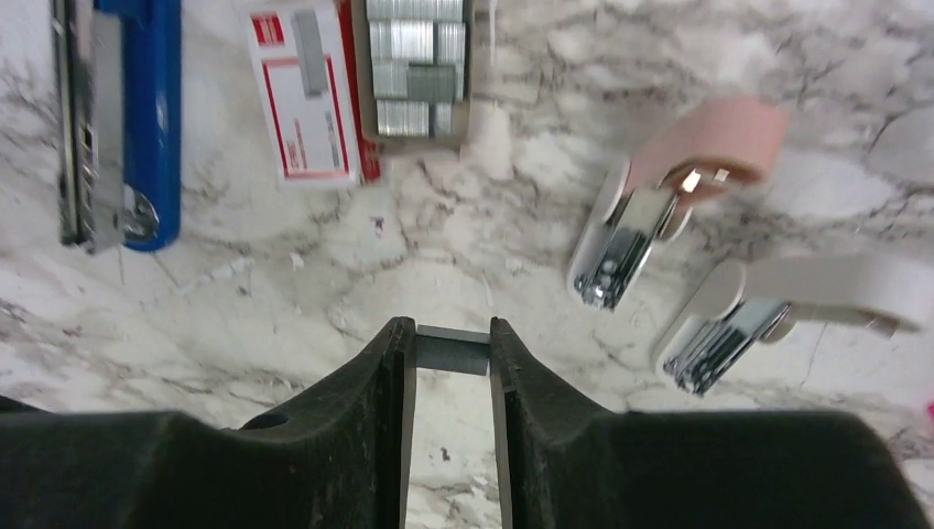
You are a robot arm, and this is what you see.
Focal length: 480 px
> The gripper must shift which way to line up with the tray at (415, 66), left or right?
Left
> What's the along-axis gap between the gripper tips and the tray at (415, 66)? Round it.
3 in
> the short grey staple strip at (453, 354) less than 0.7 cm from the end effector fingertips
No
